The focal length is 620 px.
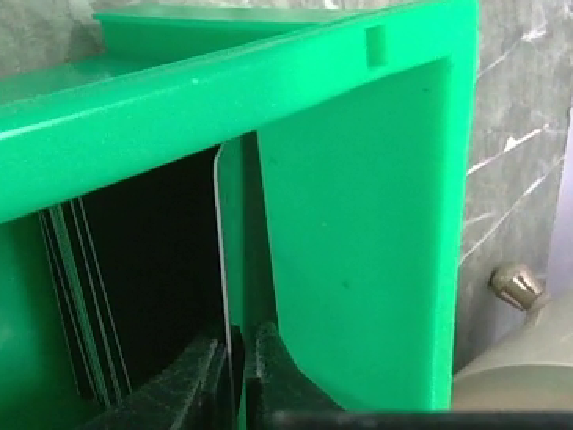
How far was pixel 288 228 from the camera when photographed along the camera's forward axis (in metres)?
0.169

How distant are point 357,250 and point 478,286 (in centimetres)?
24.0

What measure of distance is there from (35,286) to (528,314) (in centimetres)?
26.5

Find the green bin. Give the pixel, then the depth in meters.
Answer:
[363,195], 0.147 meters

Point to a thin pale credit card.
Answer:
[212, 244]

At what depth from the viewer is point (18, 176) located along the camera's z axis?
6.2 centimetres

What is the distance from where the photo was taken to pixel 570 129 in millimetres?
433

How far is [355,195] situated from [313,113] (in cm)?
2.2

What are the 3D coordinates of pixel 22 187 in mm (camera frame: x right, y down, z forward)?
(-27, -3, 63)

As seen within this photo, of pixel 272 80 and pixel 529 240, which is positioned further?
pixel 529 240

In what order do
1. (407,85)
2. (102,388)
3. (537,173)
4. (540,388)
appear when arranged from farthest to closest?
(537,173) → (540,388) → (102,388) → (407,85)

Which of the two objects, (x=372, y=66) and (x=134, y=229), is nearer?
(x=372, y=66)

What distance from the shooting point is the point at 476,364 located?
26.1 centimetres

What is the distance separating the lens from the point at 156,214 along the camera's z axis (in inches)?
5.66

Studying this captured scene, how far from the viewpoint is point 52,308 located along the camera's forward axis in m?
0.156

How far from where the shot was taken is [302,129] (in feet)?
0.499

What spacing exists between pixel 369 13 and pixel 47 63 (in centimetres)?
7.9

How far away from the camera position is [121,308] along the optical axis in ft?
0.468

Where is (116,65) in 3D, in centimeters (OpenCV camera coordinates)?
(-3.7, -3.3, 13.6)
